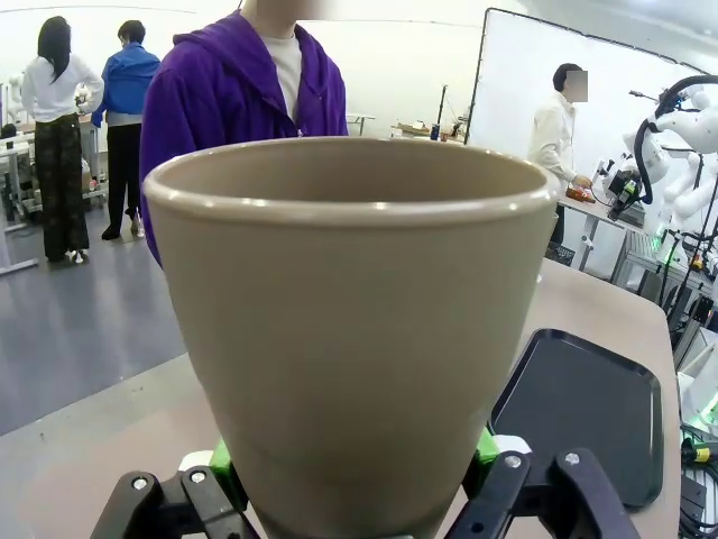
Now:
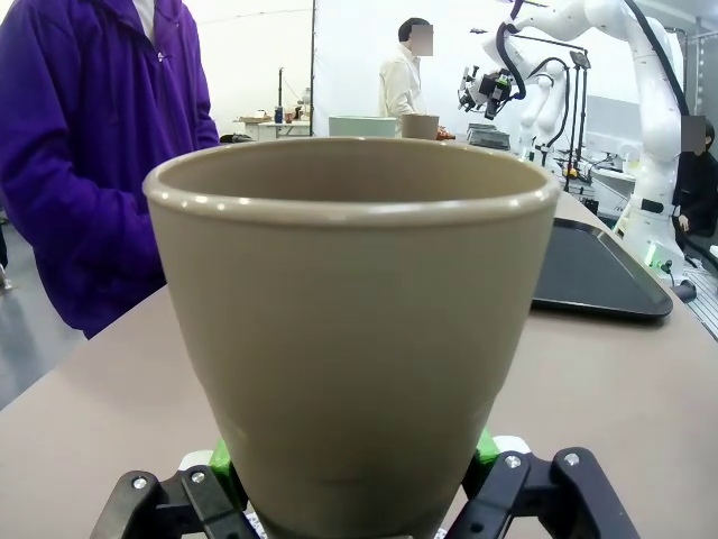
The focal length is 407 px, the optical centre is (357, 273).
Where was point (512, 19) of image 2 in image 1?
[655, 118]
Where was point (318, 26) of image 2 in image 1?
[484, 53]
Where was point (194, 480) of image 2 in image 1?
on the gripper
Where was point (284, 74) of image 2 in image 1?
[447, 92]
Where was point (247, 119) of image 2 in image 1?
[405, 127]
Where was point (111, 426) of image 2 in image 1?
hidden
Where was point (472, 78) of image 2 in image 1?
[606, 172]
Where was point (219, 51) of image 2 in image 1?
[387, 52]
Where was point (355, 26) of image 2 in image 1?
[520, 60]
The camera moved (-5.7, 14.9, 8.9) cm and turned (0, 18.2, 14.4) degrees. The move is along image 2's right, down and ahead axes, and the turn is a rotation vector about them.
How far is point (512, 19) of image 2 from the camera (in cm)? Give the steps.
In image 1: (655, 118)
Lens distortion: too large to triangulate
Depth ≈ 93.8 cm
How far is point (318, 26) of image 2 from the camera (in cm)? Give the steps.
In image 1: (484, 53)
Lens distortion: too large to triangulate
Depth ≈ 305.0 cm
